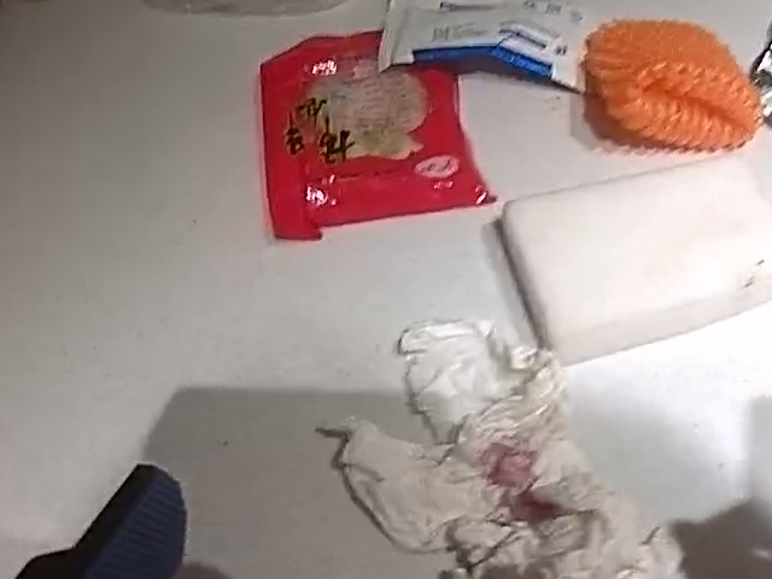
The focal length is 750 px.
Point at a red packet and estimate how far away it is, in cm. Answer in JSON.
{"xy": [361, 145], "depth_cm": 30.4}
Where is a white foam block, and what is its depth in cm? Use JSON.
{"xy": [662, 253], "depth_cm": 25.8}
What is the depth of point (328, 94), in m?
0.316
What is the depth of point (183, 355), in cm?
25.8
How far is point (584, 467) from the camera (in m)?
0.234
